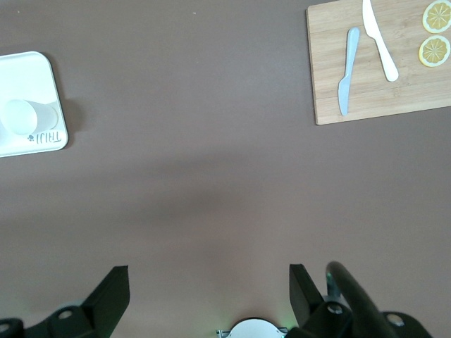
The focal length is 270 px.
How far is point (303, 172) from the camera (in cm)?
62.8
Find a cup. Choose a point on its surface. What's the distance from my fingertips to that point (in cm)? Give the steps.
Where the fingertips would meet: pixel (209, 269), depth ≈ 16.4 cm
Cup: pixel (22, 116), depth ≈ 54.7 cm
Ahead = object depth − fingertip depth = 54.7 − 16.4 = 38.3 cm
Right of the fingertips ≈ -40.3 cm
Down from the fingertips ≈ -16.8 cm
Total distance = √(ahead² + right² + down²) = √(38.3² + (-40.3)² + (-16.8)²) = 58.1 cm
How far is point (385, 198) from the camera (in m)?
0.631
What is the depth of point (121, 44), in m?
0.589
